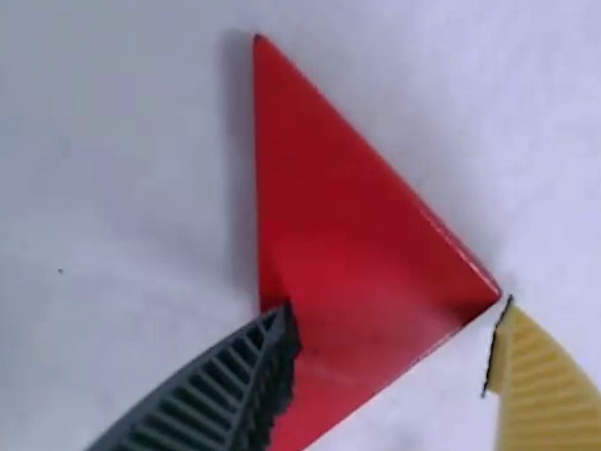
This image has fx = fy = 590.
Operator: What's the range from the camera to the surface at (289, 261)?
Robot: 5in.
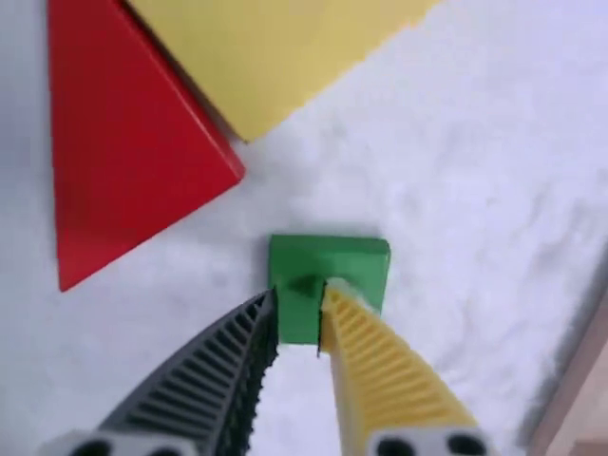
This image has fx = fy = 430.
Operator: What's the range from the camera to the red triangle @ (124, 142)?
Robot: 4in.
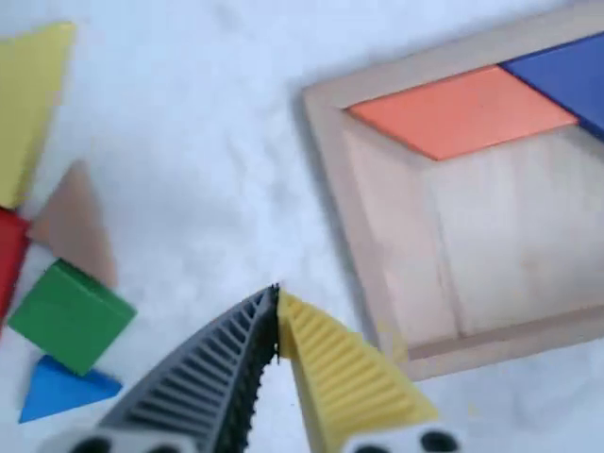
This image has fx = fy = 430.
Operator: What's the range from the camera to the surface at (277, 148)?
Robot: 6in.
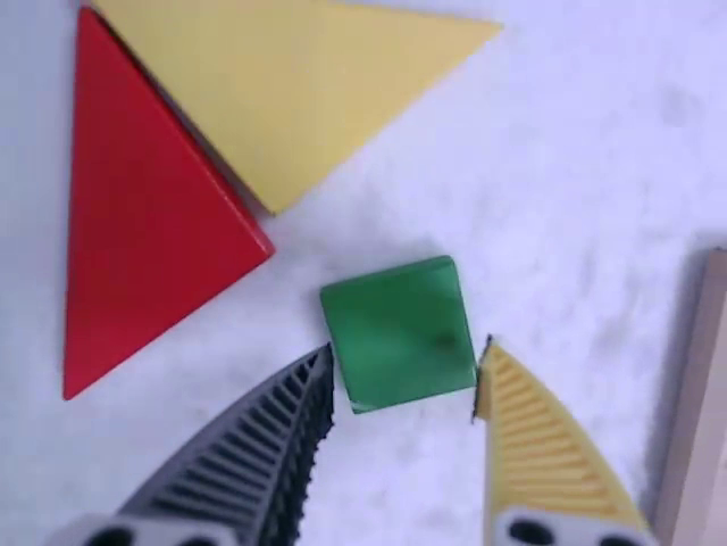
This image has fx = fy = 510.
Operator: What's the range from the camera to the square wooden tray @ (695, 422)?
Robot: 6in.
